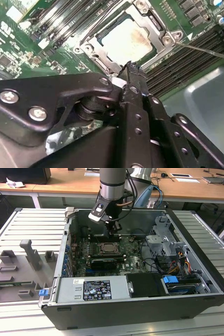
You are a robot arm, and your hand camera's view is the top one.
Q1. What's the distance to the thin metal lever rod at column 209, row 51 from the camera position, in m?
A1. 0.211 m

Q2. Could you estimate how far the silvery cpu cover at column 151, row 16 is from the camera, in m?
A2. 0.194 m

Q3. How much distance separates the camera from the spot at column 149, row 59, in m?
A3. 0.221 m

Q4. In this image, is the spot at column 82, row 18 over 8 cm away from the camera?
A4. yes

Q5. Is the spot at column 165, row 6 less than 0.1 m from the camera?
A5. no

